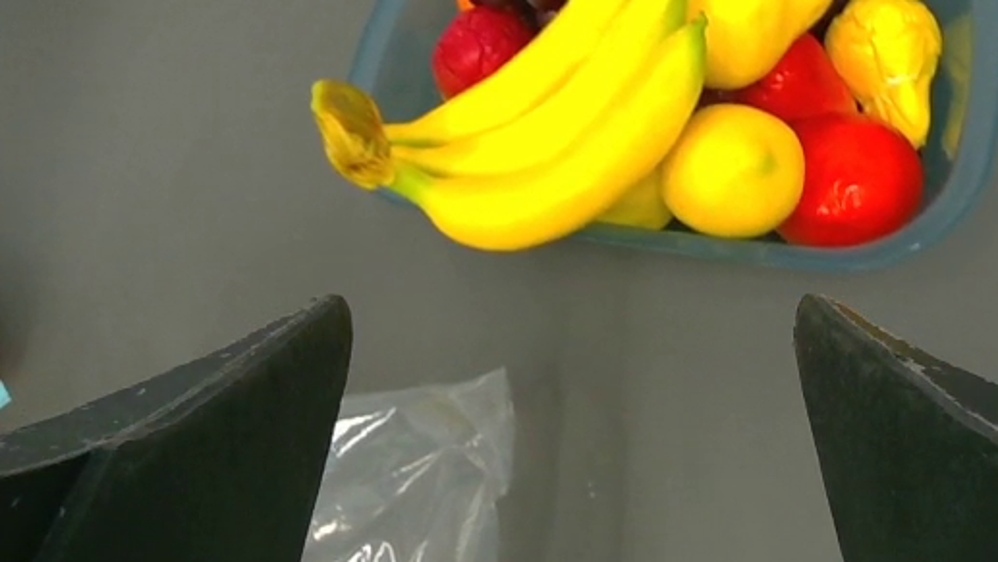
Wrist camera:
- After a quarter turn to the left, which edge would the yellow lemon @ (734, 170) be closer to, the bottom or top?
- top
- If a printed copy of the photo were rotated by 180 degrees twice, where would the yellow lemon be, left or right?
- right
